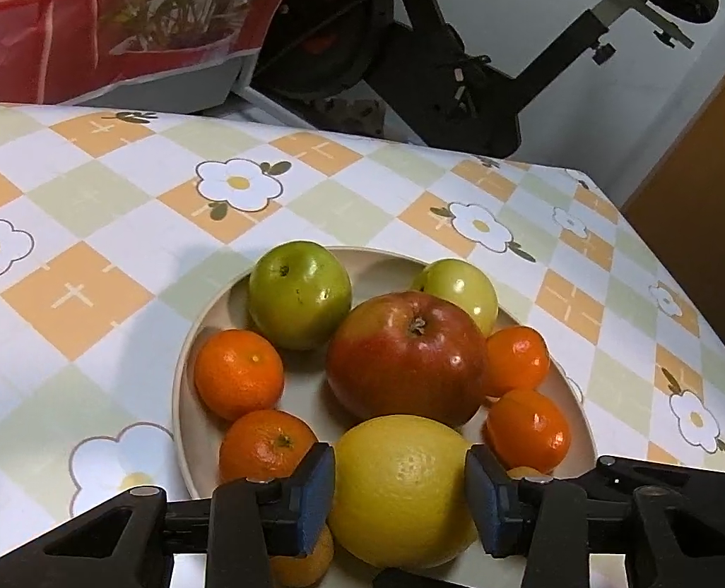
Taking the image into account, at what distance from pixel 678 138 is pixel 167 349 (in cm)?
78.3

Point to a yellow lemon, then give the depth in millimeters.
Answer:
(403,490), 143 millimeters

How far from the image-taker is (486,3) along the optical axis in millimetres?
1211

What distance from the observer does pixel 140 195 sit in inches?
11.14

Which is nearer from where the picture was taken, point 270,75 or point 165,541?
point 165,541

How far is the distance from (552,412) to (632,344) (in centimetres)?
17.3

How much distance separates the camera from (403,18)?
1.138m

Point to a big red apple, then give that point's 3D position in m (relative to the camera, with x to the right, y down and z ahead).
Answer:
(407, 356), at (0.016, 0.023, 0.192)

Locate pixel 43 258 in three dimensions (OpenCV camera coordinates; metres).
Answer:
(-0.159, -0.020, 0.228)

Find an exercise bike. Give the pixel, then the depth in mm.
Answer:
(442,32), 981 mm

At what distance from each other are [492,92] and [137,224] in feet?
3.210

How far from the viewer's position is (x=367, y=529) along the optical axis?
143mm

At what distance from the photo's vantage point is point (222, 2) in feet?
3.096

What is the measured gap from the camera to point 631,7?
84.2cm

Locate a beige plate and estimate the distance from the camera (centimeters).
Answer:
(189, 349), 19.5 centimeters

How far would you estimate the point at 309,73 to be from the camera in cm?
125.0

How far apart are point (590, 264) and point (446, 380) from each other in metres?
0.280

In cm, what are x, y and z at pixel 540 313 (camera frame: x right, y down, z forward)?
(12.0, 1.2, 34.2)

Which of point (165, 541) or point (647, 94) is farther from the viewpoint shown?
point (647, 94)

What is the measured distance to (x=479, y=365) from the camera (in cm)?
20.9

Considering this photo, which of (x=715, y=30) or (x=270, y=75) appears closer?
(x=715, y=30)
